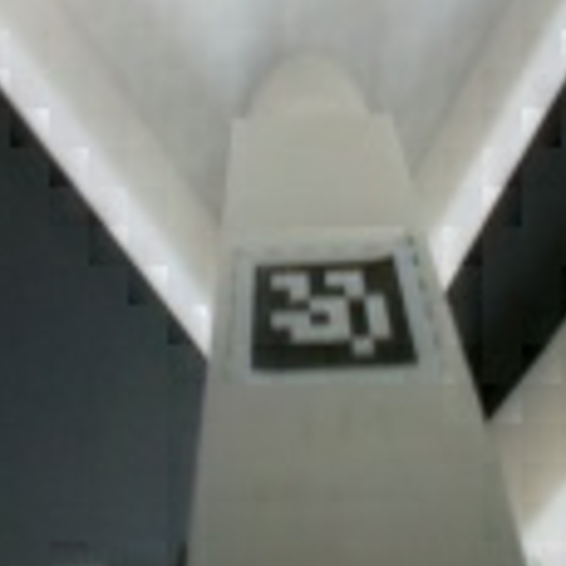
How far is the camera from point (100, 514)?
20.4 centimetres

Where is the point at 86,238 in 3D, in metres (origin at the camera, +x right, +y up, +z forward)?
(-0.047, 0.006, 0.188)

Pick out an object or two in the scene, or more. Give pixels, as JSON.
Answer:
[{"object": "white tagged leg", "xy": [337, 415]}]

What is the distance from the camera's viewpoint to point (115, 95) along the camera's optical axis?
17.4cm

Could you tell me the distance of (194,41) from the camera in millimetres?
176

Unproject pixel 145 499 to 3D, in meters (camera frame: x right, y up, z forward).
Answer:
(-0.036, -0.031, 0.203)

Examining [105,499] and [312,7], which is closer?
[312,7]

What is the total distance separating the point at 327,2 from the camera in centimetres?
17.3

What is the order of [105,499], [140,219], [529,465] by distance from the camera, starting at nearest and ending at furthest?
1. [140,219]
2. [529,465]
3. [105,499]

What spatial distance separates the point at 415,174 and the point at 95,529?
9.7cm

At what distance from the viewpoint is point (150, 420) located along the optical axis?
0.651ft

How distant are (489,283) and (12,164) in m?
0.116

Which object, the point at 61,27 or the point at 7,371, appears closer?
the point at 61,27

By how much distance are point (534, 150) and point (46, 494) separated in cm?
13.1

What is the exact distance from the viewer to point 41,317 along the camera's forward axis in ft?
0.631

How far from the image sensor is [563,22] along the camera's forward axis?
0.476 feet

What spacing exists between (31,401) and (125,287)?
3.0 cm

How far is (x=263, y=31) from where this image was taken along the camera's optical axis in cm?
17.5
